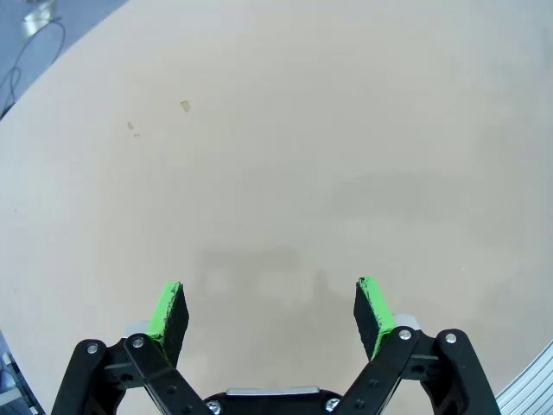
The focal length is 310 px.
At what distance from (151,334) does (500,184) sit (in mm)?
291

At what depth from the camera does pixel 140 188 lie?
0.27 metres

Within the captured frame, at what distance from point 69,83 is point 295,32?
0.26 meters

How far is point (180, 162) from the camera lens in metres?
0.26

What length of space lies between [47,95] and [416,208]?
0.42 m

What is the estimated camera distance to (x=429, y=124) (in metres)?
0.24

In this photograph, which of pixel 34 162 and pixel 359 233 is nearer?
pixel 359 233

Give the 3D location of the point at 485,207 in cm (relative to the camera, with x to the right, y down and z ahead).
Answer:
(18.5, -0.4, 23.5)

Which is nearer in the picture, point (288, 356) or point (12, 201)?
point (288, 356)

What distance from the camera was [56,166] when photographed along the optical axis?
0.28 m

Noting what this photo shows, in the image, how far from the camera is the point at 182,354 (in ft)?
0.82

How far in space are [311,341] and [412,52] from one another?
0.28 metres

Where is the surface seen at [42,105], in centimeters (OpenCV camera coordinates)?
(-28.4, -13.0, 29.0)

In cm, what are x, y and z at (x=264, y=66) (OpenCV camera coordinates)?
(-1.0, -13.2, 26.4)

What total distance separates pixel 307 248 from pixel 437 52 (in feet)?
0.74

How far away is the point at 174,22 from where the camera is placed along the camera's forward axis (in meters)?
0.28

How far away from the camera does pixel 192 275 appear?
10.03 inches

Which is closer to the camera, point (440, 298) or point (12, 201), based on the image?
point (440, 298)

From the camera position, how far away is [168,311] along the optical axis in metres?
0.11

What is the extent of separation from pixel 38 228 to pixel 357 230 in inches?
12.97

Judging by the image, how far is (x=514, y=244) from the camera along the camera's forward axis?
9.00 inches
